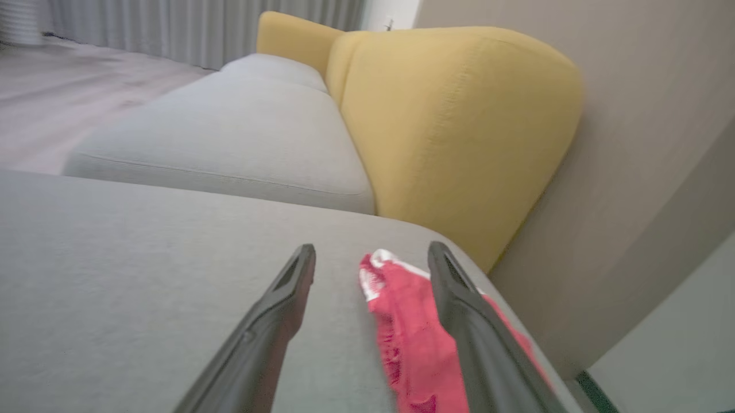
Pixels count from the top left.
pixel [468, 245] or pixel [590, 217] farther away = Pixel [468, 245]
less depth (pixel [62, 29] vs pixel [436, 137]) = Pixel [436, 137]
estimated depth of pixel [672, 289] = 526 mm
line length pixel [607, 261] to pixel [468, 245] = 240 mm
